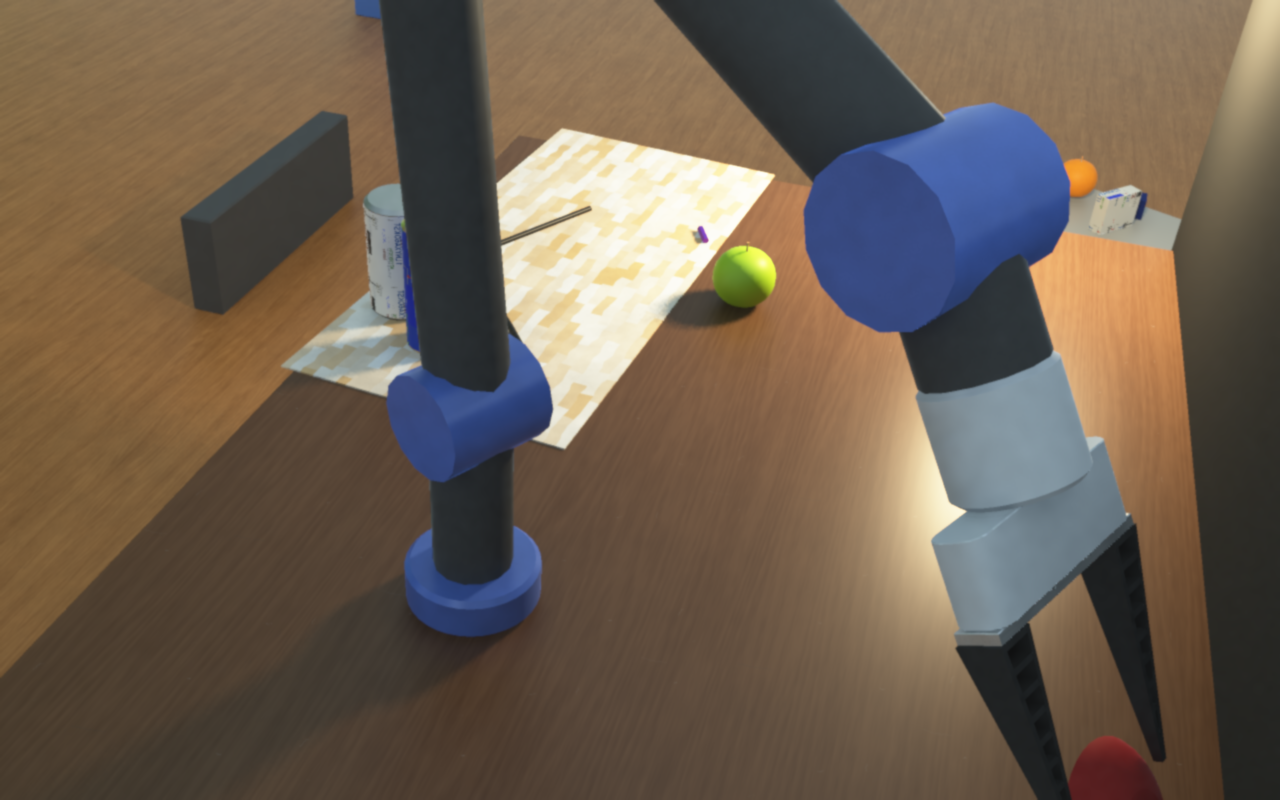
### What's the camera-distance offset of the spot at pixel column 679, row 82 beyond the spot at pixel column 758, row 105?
My estimate is 340.3 cm.

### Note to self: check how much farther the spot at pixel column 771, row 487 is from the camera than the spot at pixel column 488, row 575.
It's 17.1 cm farther away.

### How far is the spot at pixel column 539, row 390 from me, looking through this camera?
Maybe 88.9 cm.

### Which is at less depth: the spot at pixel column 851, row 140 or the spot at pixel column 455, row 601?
Should be the spot at pixel column 851, row 140.

